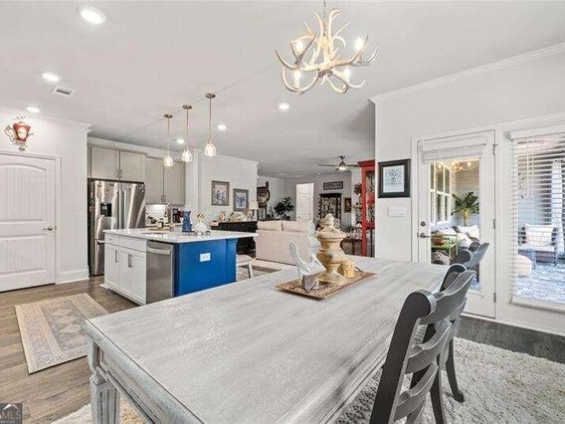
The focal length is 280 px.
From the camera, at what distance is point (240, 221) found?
766cm

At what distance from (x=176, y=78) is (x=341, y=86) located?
75.8 inches

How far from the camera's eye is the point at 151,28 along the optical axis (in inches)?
90.5

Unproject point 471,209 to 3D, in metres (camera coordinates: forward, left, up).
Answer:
(3.21, -2.11, 0.03)

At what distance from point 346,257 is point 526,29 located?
2492 millimetres

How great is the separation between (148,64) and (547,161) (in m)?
3.97

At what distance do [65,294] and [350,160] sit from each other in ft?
24.4

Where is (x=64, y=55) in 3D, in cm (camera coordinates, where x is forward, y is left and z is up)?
(268, 208, 149)

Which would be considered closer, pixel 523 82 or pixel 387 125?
pixel 523 82

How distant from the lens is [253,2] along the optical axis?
6.60 feet

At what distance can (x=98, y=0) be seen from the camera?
1993 millimetres

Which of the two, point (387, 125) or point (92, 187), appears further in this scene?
point (92, 187)

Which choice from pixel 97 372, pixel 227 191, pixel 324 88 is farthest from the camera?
pixel 227 191

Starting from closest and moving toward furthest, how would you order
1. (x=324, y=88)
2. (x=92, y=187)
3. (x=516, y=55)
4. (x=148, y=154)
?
(x=516, y=55) → (x=324, y=88) → (x=92, y=187) → (x=148, y=154)

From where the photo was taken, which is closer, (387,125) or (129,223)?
(387,125)

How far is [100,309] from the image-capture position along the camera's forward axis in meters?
3.30

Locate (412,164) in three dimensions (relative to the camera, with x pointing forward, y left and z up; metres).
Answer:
(3.41, -1.54, 0.56)

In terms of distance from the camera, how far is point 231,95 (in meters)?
3.67

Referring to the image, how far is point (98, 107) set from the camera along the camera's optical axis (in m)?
4.06

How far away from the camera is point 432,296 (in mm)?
670

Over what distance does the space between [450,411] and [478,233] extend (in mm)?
2031

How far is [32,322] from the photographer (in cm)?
288

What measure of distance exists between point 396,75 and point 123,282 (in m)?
4.13
